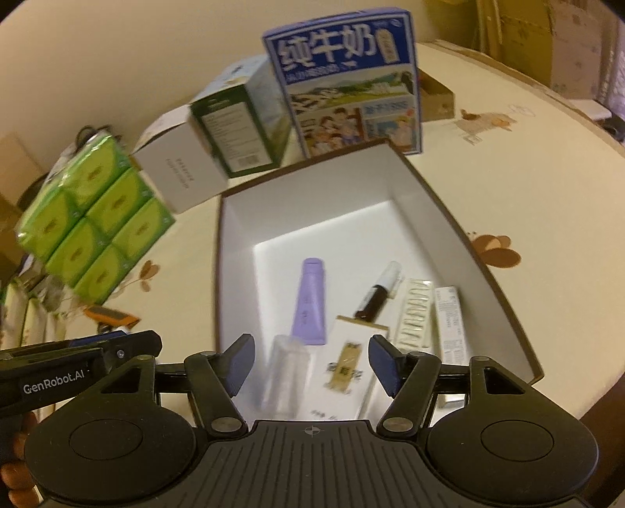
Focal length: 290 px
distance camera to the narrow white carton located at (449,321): 10.8 inches
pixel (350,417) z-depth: 9.9 inches
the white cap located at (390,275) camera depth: 13.9 inches
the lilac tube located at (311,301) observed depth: 14.2 inches
